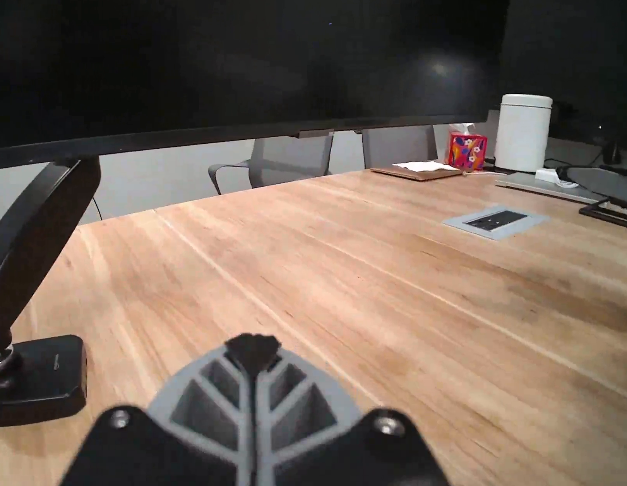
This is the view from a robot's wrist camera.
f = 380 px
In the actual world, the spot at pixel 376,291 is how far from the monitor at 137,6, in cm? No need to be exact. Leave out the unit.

42

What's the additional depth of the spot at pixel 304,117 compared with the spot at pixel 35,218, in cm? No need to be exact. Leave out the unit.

8

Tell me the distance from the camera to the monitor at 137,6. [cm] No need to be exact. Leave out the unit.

22

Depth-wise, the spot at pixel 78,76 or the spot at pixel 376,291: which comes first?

spot at pixel 78,76

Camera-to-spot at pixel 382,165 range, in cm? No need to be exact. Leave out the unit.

147

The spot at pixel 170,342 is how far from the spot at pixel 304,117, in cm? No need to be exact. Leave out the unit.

27

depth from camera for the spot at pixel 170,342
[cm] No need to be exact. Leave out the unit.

39

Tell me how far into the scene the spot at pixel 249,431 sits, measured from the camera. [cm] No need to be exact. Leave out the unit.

8

